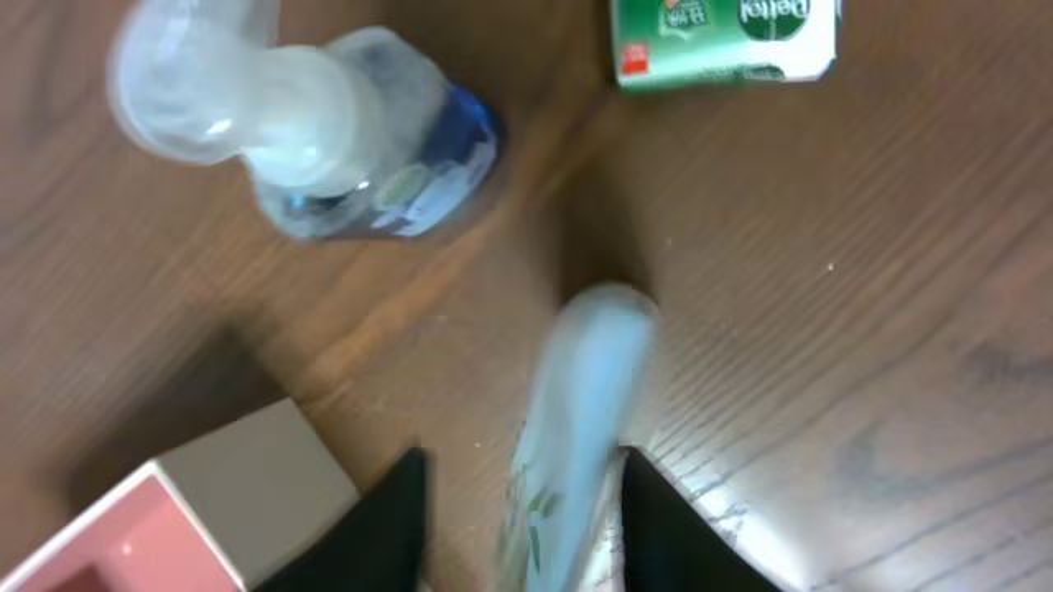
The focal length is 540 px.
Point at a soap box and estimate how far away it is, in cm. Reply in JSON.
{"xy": [688, 41], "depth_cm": 21.7}
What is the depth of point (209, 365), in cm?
31.0
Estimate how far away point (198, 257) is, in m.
0.30
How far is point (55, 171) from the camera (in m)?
0.32
